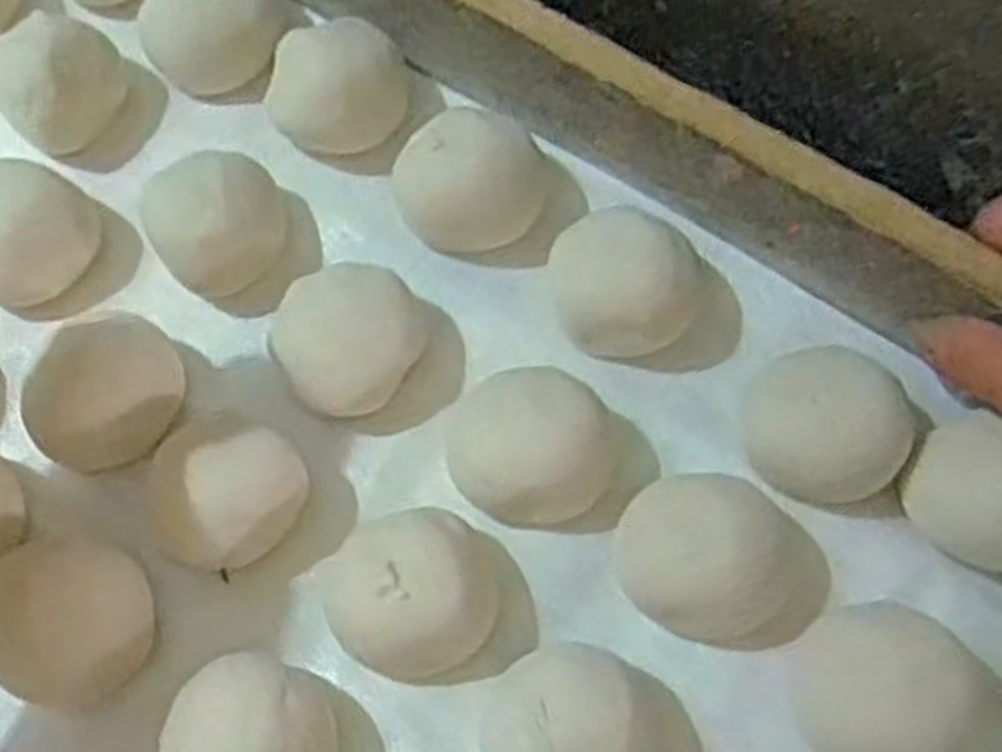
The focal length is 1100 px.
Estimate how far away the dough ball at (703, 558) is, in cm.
36.7
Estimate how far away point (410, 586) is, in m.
0.343
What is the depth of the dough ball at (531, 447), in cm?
38.2
